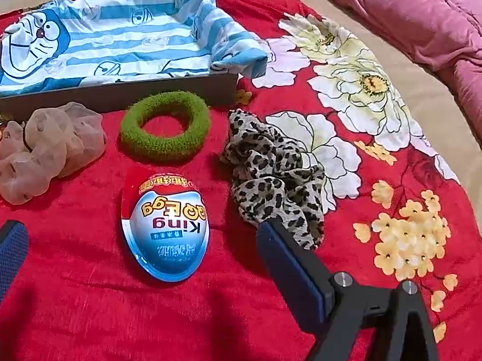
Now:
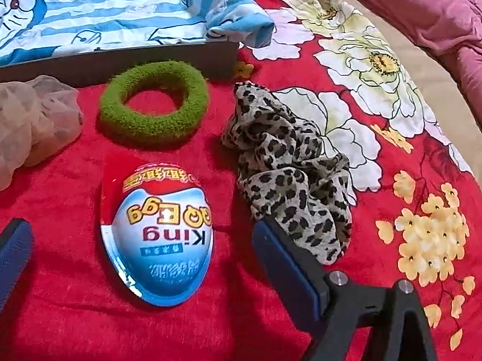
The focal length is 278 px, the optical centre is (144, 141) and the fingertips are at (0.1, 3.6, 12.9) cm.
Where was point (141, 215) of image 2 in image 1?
[152, 209]
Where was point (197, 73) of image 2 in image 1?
[201, 102]
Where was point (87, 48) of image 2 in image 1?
[109, 80]
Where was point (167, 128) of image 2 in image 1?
[175, 147]
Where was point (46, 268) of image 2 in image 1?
[74, 256]
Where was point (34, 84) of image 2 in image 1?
[65, 109]
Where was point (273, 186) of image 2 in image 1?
[256, 191]
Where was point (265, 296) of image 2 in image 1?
[251, 281]
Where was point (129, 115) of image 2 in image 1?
[144, 136]
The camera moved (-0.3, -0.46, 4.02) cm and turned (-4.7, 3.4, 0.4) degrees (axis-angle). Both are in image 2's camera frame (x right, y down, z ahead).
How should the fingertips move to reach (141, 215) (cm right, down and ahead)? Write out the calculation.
Same point in image 1: (152, 209)
Lens distortion: small
With the camera's turn undone = (152, 209) rotated by (4.7, -3.4, -0.4) degrees = (136, 185)
Shift in y = 185 − 215 = -30 px
Pixels from centre = 185 − 141 = 44 px
Depth = (focal length × move down − pixels from centre × move ahead) ÷ shift = (278 × (-0.46) − 44 × 4.02) ÷ (-30) = (-127.88 − 176.88) ÷ (-30) = -304.76 ÷ (-30) = 10.2 cm
Right of the camera = (x − centre x) × depth ÷ focal length = (141 − 144) × 10.2 ÷ 278 = -0.1 cm
Down from the camera = (y − centre y) × depth ÷ focal length = (215 − 141) × 10.2 ÷ 278 = 2.7 cm
From the fingertips = (right, down, depth) − fingertips = (-0.1, 2.7, 10.2) − (0.1, 3.6, 12.9) = (-0.2, -0.9, -2.7) cm
Between the fingers? maybe
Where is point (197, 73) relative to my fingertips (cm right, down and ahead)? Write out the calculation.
Same point in image 1: (201, 102)
Lens distortion: too large to triangulate
Depth ≈ 18.9 cm
Right of the camera ≈ 3.7 cm
Down from the camera ≈ -4.8 cm
From the fingertips = (right, down, depth) − fingertips = (3.7, -4.8, 18.9) − (0.1, 3.6, 12.9) = (3.6, -8.4, 6.0) cm
Between the fingers? no
